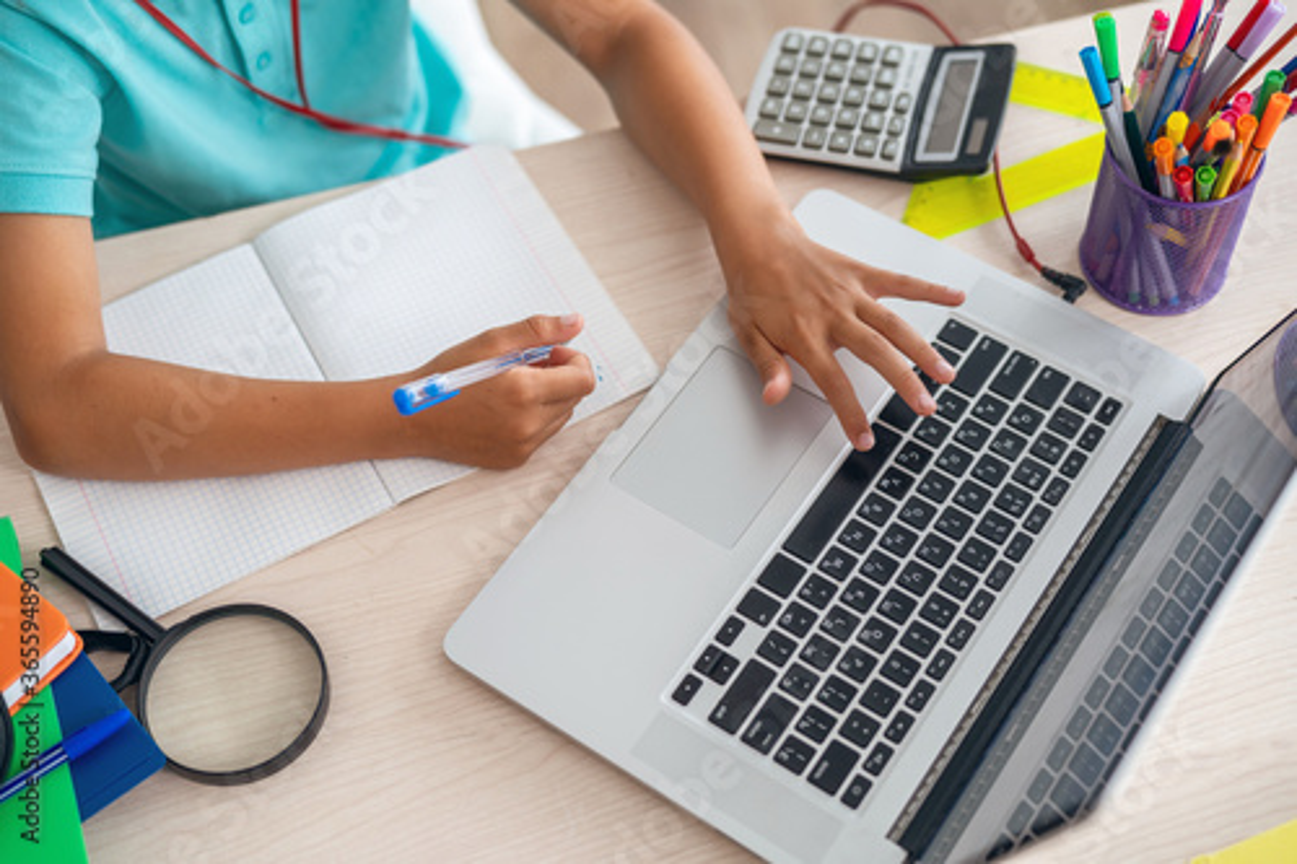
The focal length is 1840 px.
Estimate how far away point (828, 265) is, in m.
0.98
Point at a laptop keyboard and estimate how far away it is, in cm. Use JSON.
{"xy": [896, 569], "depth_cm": 89.9}
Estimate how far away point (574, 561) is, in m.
0.92
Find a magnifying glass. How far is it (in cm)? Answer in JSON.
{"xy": [214, 681], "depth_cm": 90.3}
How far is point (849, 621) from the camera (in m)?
0.89
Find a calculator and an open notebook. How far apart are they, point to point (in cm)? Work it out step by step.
Calculator: at (880, 102), depth: about 103.6 cm
Open notebook: at (328, 330), depth: about 100.3 cm
Gap across the image: about 33.2 cm
Depth gap = 103.6 - 100.3 = 3.3 cm
Straight-line distance = sqrt(gap across the image^2 + depth gap^2) = sqrt(33.2^2 + 3.3^2) = 33.4 cm
